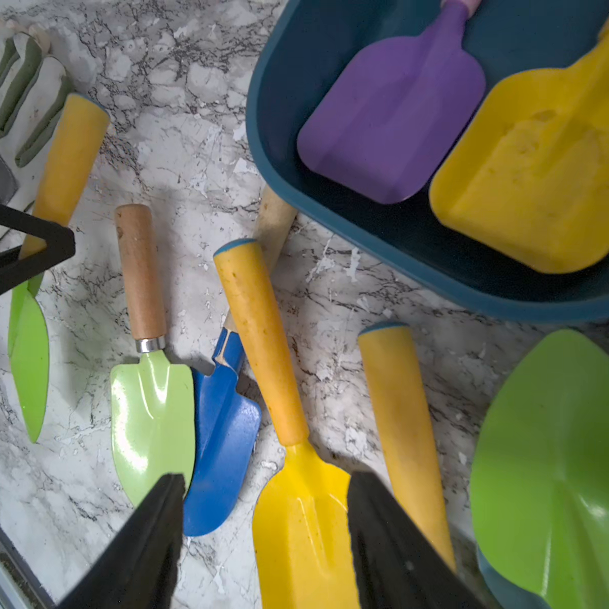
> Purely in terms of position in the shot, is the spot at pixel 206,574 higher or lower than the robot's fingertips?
lower
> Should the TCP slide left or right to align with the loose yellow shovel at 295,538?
right
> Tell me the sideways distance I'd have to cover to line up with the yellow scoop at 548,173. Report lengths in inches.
5.0 inches right
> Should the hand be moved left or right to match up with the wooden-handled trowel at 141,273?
left
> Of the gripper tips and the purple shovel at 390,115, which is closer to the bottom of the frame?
the gripper tips
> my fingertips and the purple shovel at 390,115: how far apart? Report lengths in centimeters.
18.1 centimeters
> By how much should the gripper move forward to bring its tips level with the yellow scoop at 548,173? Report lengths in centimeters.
9.7 centimeters
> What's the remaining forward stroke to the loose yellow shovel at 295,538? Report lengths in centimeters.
4.9 centimeters
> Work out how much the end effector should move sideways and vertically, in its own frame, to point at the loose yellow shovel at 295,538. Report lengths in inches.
0.8 inches right / 3.9 inches down
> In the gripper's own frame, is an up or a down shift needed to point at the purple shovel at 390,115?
up
